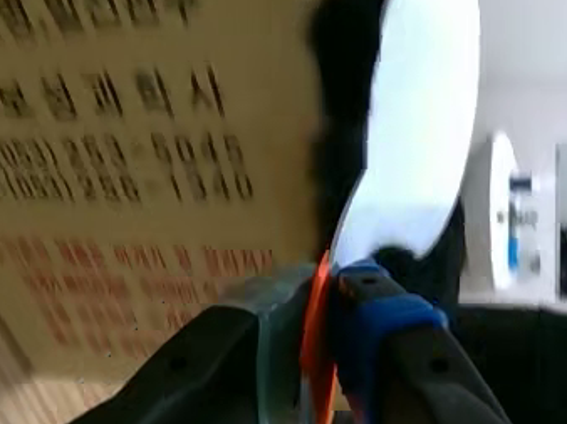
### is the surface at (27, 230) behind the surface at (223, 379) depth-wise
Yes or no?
Yes.

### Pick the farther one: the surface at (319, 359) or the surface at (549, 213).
surface at (549, 213)

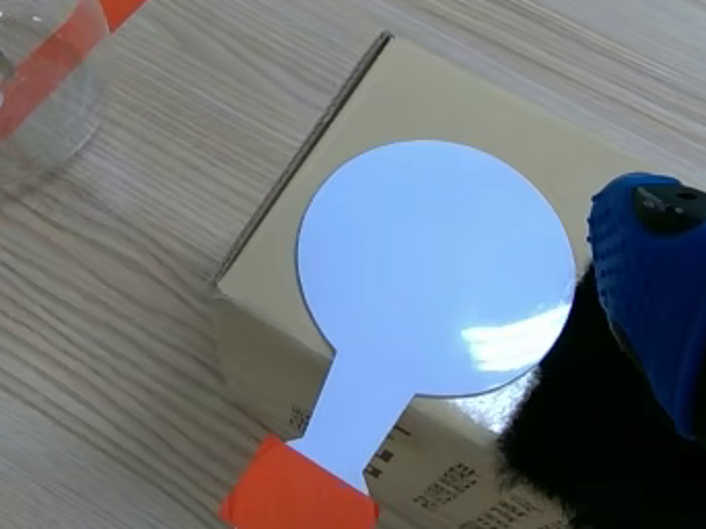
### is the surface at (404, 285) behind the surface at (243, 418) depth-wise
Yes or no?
No.

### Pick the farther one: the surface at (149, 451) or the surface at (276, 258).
surface at (149, 451)

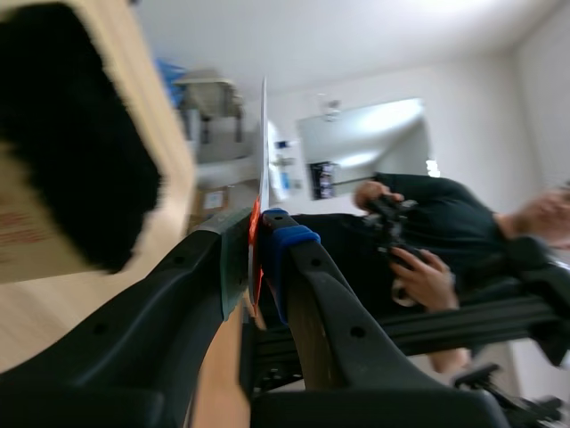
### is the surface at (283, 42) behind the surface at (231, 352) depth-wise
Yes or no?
Yes.

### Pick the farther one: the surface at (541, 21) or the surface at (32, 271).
surface at (541, 21)

